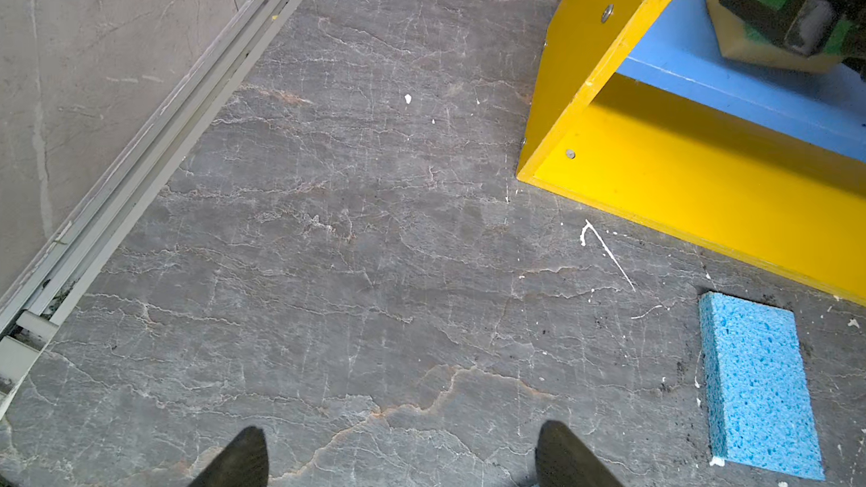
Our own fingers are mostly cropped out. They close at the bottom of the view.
Suppose you drive the end effector forward by 110 mm. Would you still come up short of the blue board at (831, 111)? yes
Suppose you drive the end effector forward by 400 mm. Would you still come up short of the yellow bottom board at (679, 167)? no
How far should you strafe to line up with the yellow bottom board at (679, 167) in millimetres? right 272 mm
Hand frame: the blue board at (831, 111)'s up/down offset from the tool axis in millimetres? up 47 mm
Horizontal alignment with the blue board at (831, 111) requires moving which way, left or right? right
